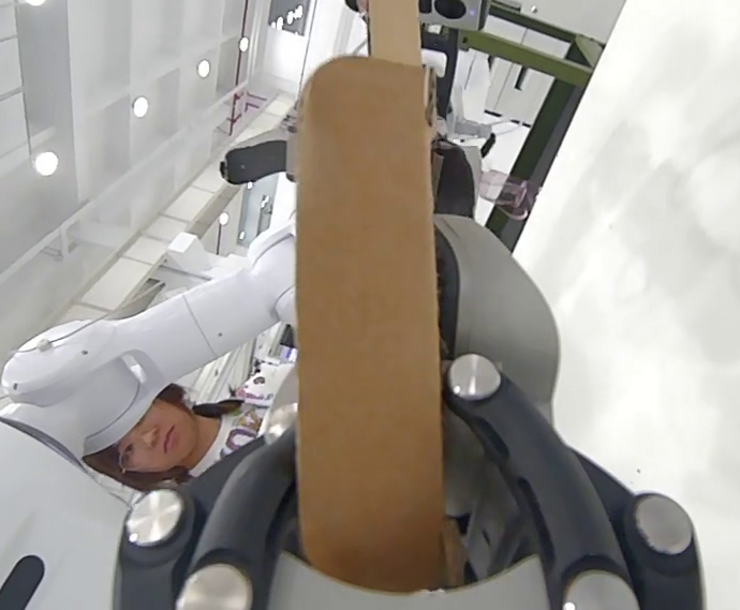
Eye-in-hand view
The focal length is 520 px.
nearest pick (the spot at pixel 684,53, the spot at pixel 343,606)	the spot at pixel 343,606
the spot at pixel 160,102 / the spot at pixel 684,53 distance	22.2 ft
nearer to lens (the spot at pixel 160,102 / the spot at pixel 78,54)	the spot at pixel 78,54
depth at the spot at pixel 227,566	0.2 ft
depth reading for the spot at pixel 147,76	18.5 ft
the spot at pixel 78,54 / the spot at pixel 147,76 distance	3.1 ft
